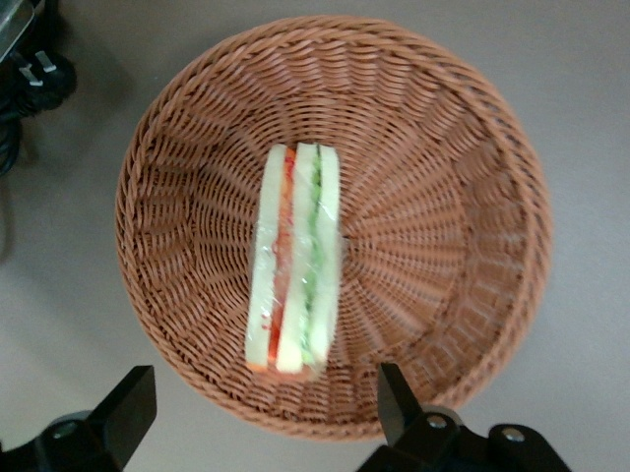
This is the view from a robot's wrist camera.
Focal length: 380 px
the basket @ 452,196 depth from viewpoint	27 centimetres
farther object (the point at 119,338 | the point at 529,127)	the point at 119,338
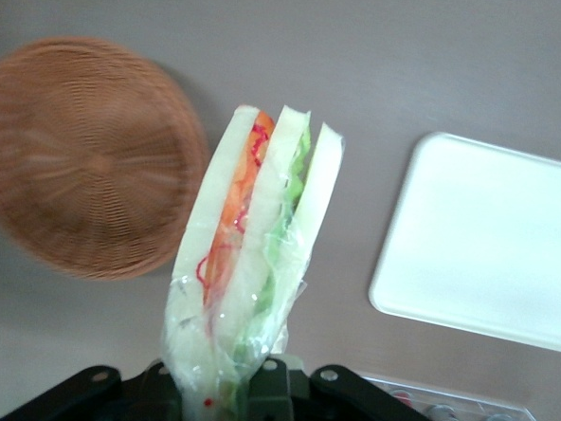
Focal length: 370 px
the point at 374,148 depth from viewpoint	48 centimetres
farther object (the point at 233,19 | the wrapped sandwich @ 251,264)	the point at 233,19
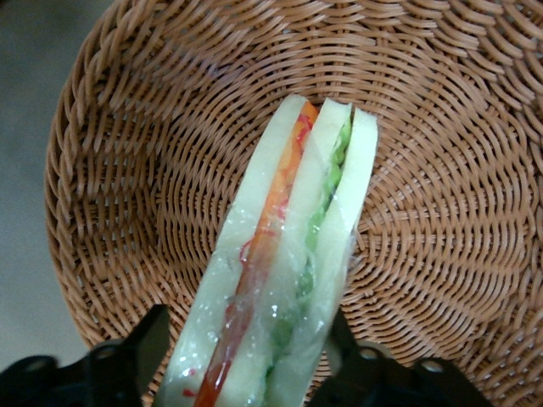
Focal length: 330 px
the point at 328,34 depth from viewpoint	16 centimetres
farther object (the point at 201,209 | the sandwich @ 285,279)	the point at 201,209
